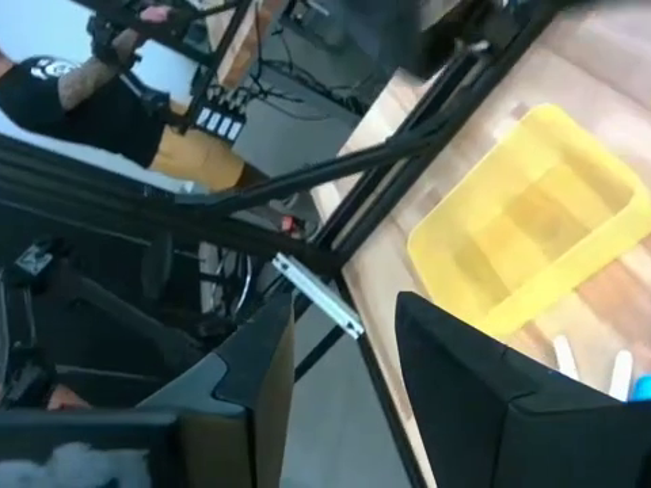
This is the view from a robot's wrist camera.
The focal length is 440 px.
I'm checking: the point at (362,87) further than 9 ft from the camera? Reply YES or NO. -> NO.
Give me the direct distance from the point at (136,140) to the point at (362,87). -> About 3.0 ft.
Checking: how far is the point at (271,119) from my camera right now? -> About 6.4 ft.
